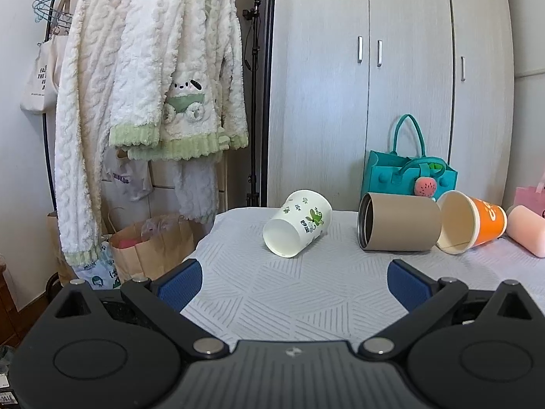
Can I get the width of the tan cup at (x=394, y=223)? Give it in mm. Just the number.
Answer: 71
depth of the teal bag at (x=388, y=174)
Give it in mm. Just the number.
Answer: 806
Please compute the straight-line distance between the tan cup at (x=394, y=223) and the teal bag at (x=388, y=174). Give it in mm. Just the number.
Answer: 505
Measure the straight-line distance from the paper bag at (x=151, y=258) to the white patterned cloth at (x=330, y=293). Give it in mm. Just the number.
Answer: 755
